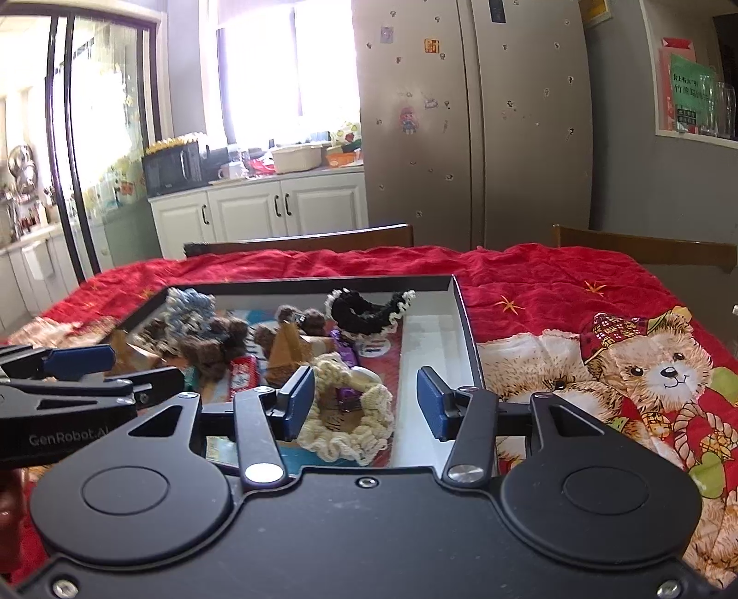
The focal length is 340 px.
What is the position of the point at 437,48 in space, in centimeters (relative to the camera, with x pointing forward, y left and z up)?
(97.6, -24.7, 85.7)

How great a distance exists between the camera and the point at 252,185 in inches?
64.48

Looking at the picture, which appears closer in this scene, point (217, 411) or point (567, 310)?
point (217, 411)

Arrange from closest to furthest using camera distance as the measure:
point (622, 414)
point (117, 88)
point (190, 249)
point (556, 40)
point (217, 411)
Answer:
point (217, 411), point (622, 414), point (190, 249), point (556, 40), point (117, 88)

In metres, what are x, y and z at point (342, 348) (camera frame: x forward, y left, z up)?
(0.256, 0.018, -0.043)

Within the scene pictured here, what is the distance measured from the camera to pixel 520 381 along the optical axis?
0.719ft

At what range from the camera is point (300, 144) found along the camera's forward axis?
1595 millimetres

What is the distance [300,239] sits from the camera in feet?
2.057

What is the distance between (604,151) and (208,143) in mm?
1972

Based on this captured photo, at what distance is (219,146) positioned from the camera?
5.844 feet

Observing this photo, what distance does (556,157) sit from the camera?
1082mm

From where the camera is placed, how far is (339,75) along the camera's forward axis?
69.34 inches

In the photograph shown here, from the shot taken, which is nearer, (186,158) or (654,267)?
(654,267)

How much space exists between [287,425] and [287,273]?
36.3cm

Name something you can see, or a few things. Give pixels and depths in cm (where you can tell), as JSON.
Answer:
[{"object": "tray", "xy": [466, 323], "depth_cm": 23.5}, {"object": "cream scrunchie", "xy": [353, 426]}]

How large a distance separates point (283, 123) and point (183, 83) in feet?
2.648

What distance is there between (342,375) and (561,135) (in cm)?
128.9

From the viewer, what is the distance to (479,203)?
120.3cm
